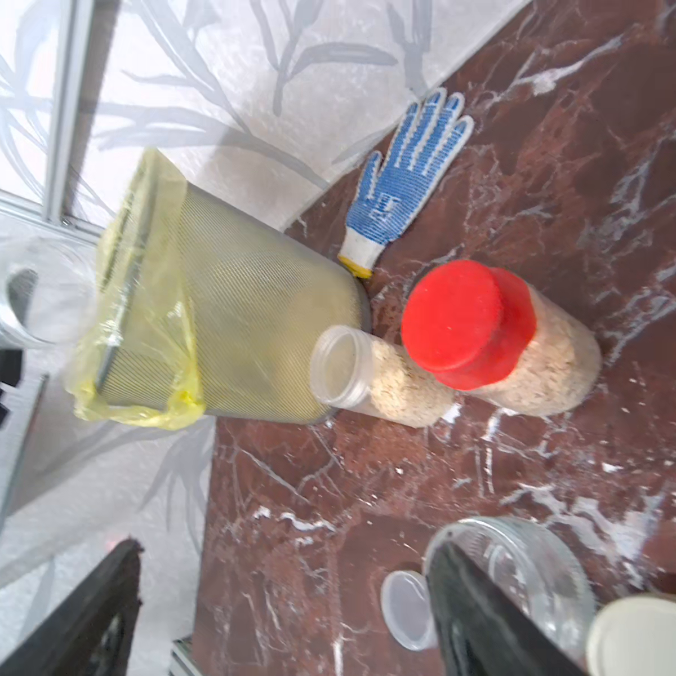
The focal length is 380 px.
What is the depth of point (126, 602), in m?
0.086
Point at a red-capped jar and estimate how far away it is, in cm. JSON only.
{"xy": [498, 343], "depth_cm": 20.4}
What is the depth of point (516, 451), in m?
0.299
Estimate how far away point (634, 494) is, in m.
0.236
